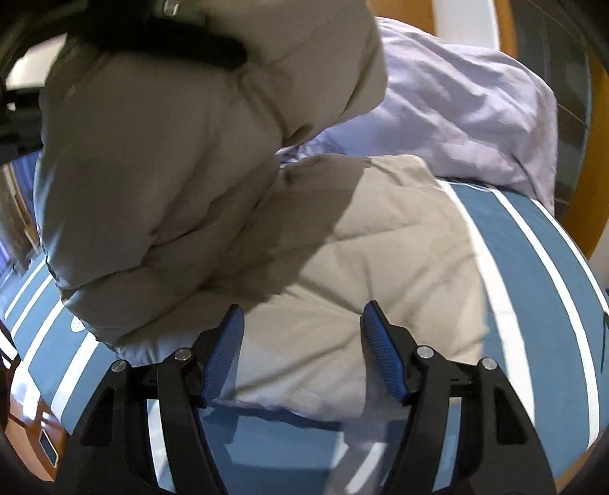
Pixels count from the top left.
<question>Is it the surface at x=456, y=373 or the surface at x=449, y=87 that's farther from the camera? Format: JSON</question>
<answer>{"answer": "surface at x=449, y=87"}</answer>
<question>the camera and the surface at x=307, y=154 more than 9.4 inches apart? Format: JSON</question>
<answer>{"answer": true}</answer>
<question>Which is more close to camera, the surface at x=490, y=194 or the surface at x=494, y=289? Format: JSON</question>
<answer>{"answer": "surface at x=494, y=289"}</answer>
